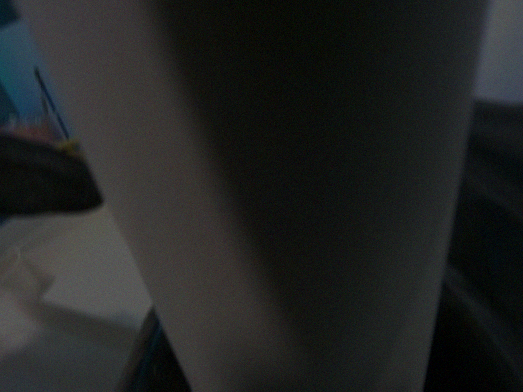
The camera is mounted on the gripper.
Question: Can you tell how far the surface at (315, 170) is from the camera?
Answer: Roughly 4.7 centimetres.

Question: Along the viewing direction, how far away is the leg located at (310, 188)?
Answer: Roughly 4.7 centimetres.

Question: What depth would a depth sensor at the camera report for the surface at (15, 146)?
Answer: Roughly 9.9 centimetres.

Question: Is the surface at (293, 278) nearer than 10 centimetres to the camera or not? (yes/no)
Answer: Yes.

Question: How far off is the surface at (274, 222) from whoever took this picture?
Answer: Roughly 4.9 centimetres.

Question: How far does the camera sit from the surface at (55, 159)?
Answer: Roughly 10.4 centimetres.

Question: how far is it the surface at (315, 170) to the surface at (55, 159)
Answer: Roughly 9.2 centimetres.

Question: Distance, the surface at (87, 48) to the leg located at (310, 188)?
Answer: Roughly 3.7 centimetres.

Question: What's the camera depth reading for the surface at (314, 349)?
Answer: Roughly 5.8 centimetres.

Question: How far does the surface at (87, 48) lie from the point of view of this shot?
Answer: Roughly 4.6 centimetres.

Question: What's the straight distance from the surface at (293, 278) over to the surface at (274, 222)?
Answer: Roughly 1.1 centimetres.

